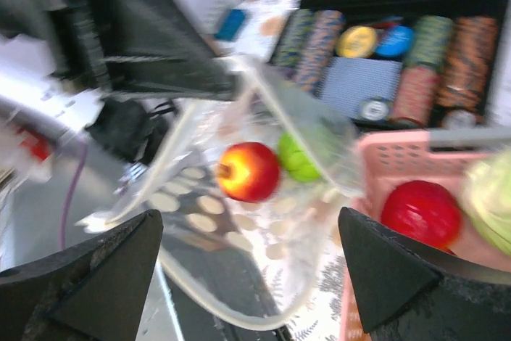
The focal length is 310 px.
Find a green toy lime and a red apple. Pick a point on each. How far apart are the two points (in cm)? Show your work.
Green toy lime: at (294, 161), depth ≈ 35.1 cm
Red apple: at (247, 172), depth ≈ 33.5 cm
Difference across the image ≈ 5.4 cm
Depth difference = 35.1 - 33.5 = 1.6 cm
Total distance = √(difference across the image² + depth difference²) = √(5.4² + 1.6²) = 5.6 cm
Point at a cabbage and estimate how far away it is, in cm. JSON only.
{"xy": [507, 194], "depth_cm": 24.1}
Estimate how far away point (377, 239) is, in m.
0.104
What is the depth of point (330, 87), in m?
0.429
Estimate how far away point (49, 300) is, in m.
0.068
